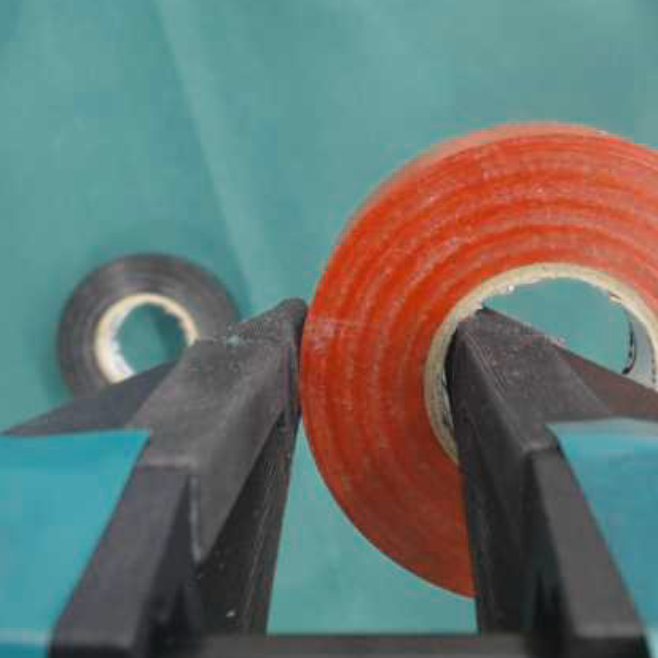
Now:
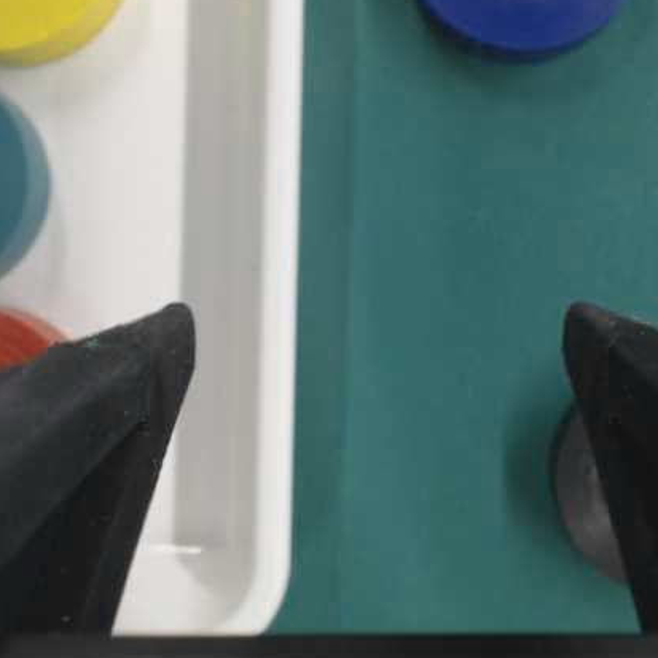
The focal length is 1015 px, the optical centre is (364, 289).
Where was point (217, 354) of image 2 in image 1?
out of view
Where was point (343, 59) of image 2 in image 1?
out of view
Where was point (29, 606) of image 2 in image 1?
on the gripper
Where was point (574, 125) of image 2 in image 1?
out of view
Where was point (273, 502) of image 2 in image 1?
out of view
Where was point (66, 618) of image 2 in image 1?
on the gripper
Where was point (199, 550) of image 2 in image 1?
out of view
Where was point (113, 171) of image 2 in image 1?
out of view
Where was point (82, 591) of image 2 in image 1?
on the gripper
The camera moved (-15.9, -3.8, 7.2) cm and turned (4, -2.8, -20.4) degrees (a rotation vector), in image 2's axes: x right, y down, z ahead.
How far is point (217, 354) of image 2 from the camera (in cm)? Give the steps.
Match in image 1: out of view, so can't triangulate
Estimated depth ≈ 32.7 cm
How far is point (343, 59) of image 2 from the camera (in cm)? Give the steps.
Match in image 1: out of view, so can't triangulate
Estimated depth ≈ 32.6 cm
